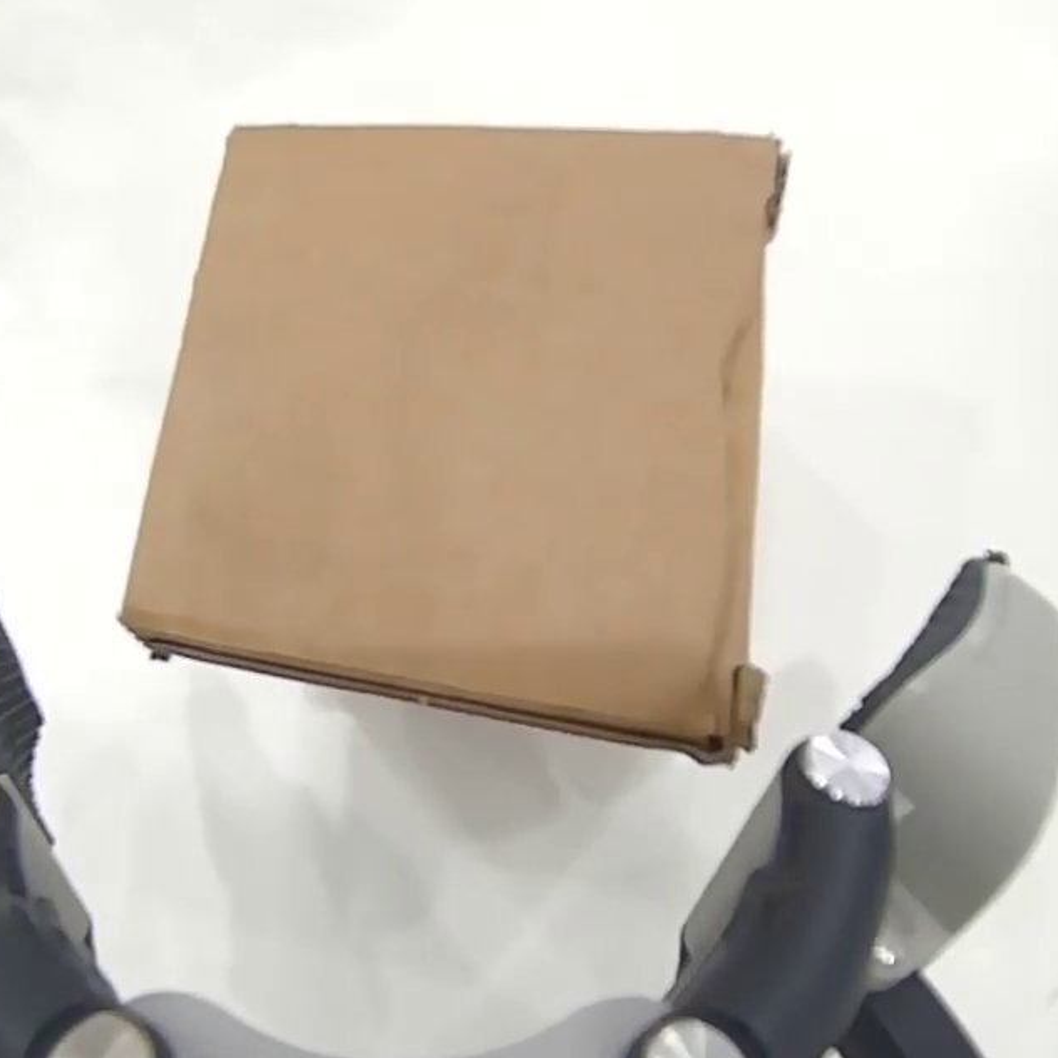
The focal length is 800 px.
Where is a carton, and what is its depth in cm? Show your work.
Pixel: (461, 416)
Opposite edges: (163, 421), (758, 448)
Size in pixels = sqrt((758 - 163)^2 + (448 - 421)^2) = 596 px
Real size ≈ 8.1 cm
Distance = focal length * real size / size in pixels = 800 * 8.1 / 596 = 10.9 cm
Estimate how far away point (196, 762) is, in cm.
19.0
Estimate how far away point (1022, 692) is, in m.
0.078
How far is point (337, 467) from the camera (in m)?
0.109
